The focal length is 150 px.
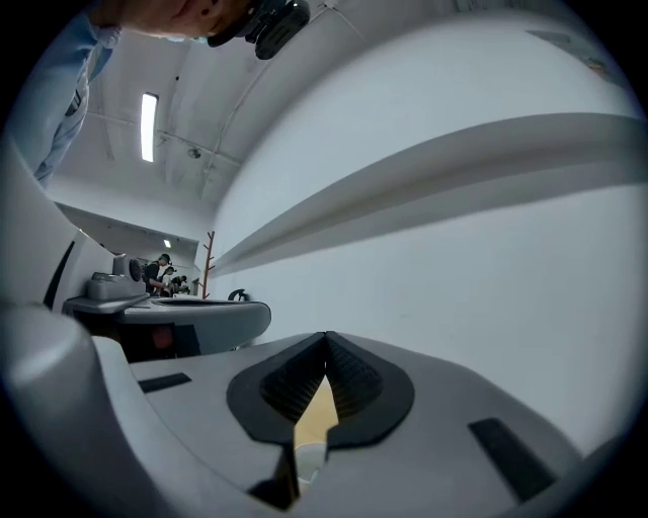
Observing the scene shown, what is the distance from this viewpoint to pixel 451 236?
362mm

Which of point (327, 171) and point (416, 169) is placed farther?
point (327, 171)

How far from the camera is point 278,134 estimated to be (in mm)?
1126

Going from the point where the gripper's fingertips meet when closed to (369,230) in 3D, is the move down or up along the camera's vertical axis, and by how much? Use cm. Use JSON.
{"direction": "up", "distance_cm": 15.4}

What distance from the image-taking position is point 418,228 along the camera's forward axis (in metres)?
0.430

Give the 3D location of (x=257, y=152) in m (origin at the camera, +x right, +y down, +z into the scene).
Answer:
(-0.779, -1.212, 1.474)

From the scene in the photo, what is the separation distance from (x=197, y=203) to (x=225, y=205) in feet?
5.589

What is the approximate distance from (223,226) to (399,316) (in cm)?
206.5

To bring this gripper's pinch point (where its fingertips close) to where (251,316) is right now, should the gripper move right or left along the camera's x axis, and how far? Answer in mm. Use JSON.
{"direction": "left", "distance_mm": 46}

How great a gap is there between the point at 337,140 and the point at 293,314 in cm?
81.8

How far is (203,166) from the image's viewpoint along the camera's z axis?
2.162 m

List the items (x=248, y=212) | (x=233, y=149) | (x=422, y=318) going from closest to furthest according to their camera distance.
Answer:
(x=422, y=318)
(x=248, y=212)
(x=233, y=149)

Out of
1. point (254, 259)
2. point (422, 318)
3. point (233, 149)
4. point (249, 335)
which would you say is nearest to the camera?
point (249, 335)

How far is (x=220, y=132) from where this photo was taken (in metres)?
1.613

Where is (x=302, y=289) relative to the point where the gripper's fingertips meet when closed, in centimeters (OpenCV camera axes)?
(-10.5, 10.5, 61.9)

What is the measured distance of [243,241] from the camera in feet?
3.335

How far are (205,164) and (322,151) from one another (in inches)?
110.58

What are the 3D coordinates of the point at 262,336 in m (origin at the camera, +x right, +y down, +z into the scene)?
(-0.410, 0.520, 0.897)

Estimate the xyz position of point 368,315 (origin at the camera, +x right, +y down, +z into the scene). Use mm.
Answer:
(143, 195, 486)

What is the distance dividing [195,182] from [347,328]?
13.073ft

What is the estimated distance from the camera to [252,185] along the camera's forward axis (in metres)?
1.178

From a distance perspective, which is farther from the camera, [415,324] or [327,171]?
[327,171]

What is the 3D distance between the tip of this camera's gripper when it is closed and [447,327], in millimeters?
420

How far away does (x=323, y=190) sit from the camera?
20.59 inches

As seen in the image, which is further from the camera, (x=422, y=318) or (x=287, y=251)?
(x=287, y=251)

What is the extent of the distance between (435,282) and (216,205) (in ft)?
13.362

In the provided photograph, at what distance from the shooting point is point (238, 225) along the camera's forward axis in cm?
117.3
